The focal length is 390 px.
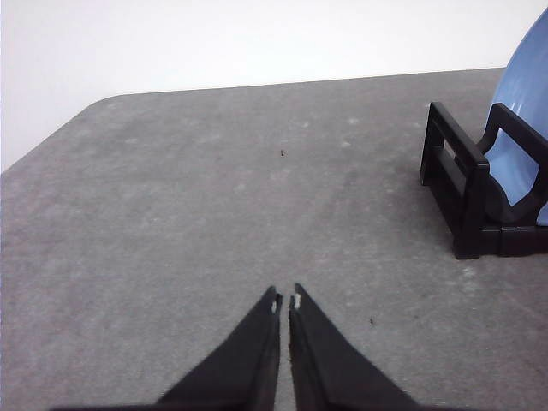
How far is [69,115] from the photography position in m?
0.746

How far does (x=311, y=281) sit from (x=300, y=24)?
0.502m

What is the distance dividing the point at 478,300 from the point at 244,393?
23.4 centimetres

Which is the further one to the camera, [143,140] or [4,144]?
[4,144]

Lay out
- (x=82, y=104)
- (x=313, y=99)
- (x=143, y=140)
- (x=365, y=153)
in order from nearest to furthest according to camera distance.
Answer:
(x=365, y=153) < (x=143, y=140) < (x=313, y=99) < (x=82, y=104)

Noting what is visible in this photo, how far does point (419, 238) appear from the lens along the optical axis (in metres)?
0.316

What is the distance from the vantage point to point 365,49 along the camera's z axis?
2.164ft

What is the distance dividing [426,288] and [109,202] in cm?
31.7

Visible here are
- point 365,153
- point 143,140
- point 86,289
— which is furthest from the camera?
point 143,140

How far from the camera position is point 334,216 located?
0.351 meters

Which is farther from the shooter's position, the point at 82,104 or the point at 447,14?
the point at 82,104

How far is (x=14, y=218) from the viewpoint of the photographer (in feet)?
1.300

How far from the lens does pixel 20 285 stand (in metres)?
0.310

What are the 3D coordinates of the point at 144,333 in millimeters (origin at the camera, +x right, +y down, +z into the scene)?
(-94, 86, 260)

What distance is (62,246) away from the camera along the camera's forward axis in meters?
0.349

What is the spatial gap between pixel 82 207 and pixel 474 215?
364mm

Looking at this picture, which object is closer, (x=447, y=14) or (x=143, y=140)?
(x=143, y=140)

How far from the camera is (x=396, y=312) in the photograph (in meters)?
0.256

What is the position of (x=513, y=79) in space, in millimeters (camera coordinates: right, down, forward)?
(213, -117, 364)

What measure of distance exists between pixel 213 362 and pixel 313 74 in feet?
2.176

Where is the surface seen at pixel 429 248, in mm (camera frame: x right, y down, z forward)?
(113, 34, 305)

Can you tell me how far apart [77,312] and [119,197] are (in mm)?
159

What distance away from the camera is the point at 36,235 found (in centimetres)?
36.6
